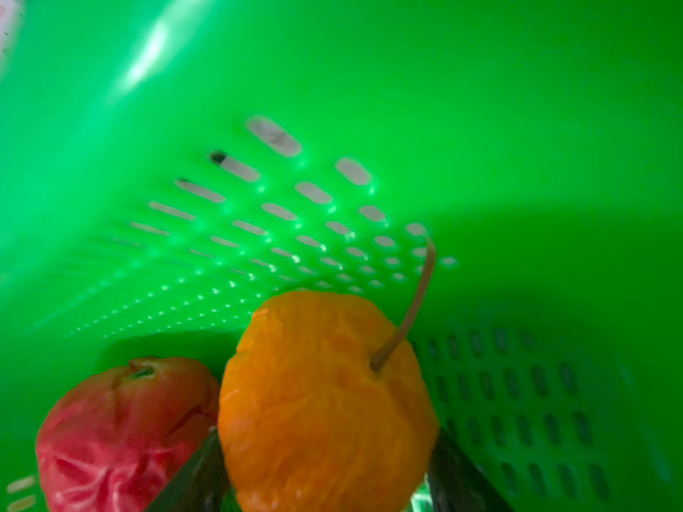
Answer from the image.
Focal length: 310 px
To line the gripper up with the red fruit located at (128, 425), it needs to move 3 inches to the left.
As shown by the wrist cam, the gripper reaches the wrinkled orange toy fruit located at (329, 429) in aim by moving up.
